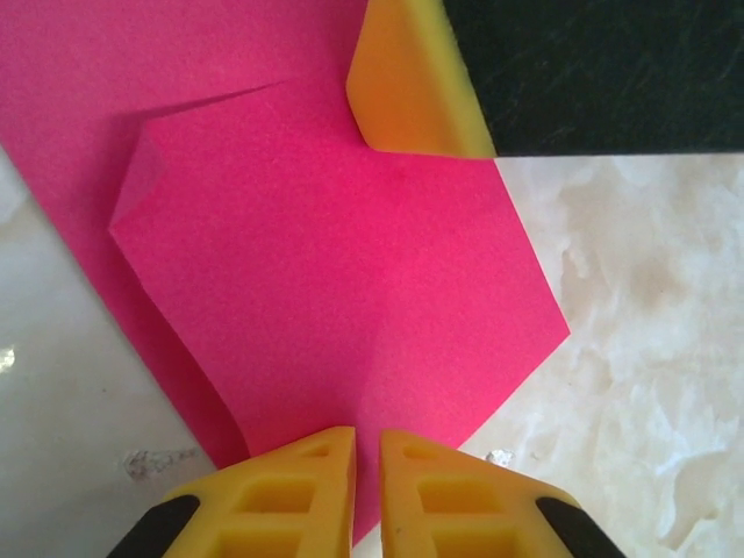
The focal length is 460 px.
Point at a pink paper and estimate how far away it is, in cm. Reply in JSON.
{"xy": [342, 281], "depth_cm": 9.7}
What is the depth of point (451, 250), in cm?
11.1
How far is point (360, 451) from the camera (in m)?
0.099
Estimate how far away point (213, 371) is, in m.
0.084
